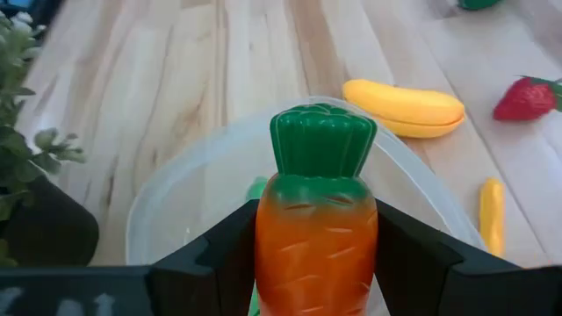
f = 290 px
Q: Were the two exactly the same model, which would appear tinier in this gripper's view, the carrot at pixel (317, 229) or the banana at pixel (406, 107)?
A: the banana
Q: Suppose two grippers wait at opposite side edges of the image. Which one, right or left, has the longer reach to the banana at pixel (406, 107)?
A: left
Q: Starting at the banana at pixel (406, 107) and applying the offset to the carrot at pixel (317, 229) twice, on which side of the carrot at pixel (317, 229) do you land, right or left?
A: left
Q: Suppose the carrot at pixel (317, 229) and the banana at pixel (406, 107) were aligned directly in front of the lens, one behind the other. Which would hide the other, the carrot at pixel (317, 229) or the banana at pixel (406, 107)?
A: the carrot
